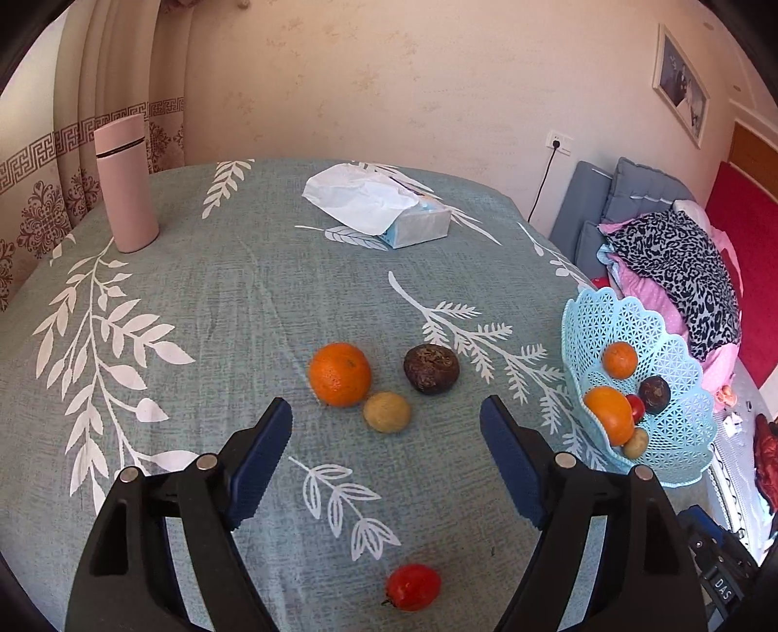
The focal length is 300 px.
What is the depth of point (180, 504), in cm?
5.0
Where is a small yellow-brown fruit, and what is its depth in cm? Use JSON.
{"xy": [387, 411], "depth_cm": 16.7}
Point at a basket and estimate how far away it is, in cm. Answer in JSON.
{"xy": [598, 319], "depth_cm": 25.5}
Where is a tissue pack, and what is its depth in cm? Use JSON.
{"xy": [422, 222], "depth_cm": 32.3}
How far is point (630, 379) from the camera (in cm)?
23.5
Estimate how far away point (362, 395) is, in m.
0.176
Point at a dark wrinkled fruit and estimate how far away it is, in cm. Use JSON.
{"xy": [431, 367], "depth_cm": 19.4}
